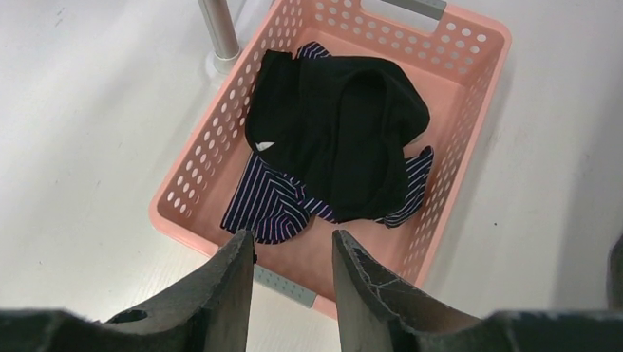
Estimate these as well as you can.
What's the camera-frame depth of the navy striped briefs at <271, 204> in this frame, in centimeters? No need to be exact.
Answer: 37 cm
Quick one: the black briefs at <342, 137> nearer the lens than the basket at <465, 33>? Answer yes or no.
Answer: Yes
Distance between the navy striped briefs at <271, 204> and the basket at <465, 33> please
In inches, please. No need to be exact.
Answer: 9 in
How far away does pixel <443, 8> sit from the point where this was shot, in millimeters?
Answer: 382 mm
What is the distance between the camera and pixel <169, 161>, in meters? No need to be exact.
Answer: 0.41 m
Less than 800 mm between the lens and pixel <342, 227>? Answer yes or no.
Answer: Yes
